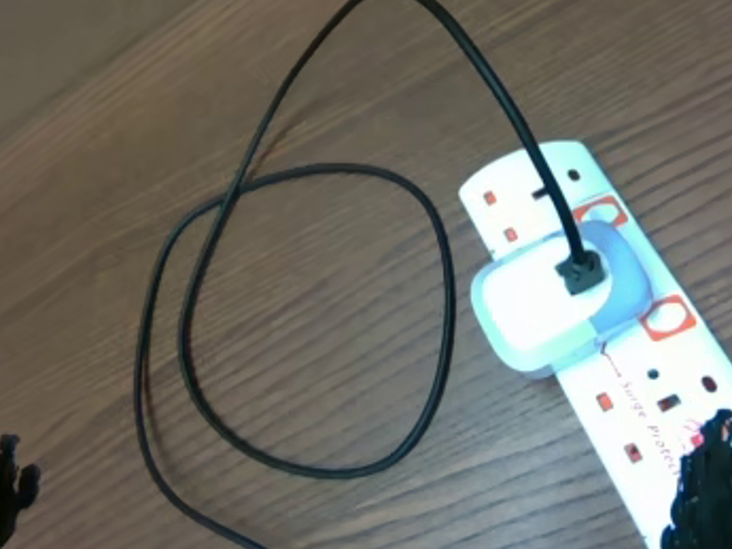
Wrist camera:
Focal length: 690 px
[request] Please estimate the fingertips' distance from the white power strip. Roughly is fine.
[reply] 23 centimeters
